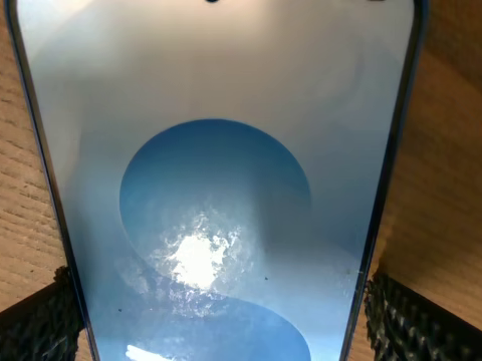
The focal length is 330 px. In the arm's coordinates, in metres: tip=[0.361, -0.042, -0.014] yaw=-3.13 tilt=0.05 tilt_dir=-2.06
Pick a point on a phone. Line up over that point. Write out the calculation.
Phone: pixel (218, 105)
Spot straight below the gripper: (225, 296)
Gap right in the picture: about -0.001 m
Gap up in the picture: about 0.056 m
Picture right, in the arm's axes = (cos(yaw), sin(yaw)) = (cos(-3.13), sin(-3.13)) = (-1.000, -0.012)
Picture up, in the arm's axes = (-sin(yaw), cos(yaw)) = (0.012, -1.000)
Move = gap right * picture right + gap up * picture up = -0.001 * (-1.000, -0.012) + 0.056 * (0.012, -1.000) = (0.002, -0.056) m
New position = tip + move = (0.361, -0.042) + (0.002, -0.056) = (0.363, -0.098) m
Distance to move = sqrt(0.002^2 + (-0.056)^2) = 0.056 m
Lined up before moving (within 0.02 m)? 0.056 >= 0.02, so no
